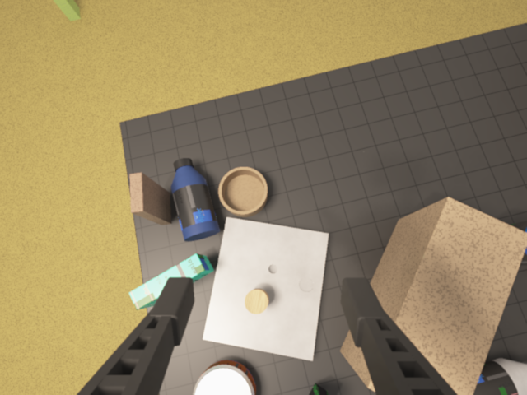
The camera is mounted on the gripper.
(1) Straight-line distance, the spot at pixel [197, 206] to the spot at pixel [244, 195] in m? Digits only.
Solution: 0.08
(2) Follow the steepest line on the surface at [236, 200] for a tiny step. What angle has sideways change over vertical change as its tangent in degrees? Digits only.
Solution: 90
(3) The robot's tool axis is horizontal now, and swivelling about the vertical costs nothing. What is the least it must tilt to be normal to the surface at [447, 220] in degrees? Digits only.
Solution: 90
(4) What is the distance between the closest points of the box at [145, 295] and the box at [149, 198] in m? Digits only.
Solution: 0.07
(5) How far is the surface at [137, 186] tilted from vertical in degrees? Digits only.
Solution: 89
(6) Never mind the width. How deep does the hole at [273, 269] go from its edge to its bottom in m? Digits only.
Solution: 0.01
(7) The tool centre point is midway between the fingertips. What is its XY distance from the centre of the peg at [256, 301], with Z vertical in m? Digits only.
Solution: 0.04
